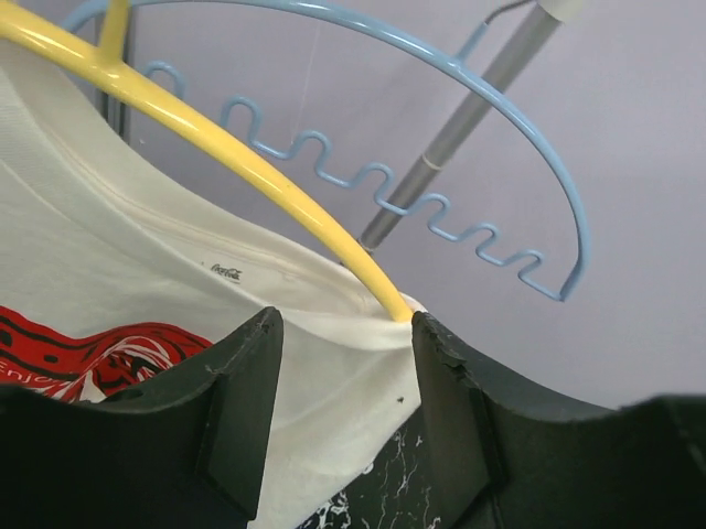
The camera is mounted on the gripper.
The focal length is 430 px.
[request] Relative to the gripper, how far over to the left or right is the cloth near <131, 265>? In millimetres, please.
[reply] left 81
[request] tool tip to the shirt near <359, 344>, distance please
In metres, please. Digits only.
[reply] 0.043
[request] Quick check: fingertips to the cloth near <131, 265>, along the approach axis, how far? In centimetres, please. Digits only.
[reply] 2.1
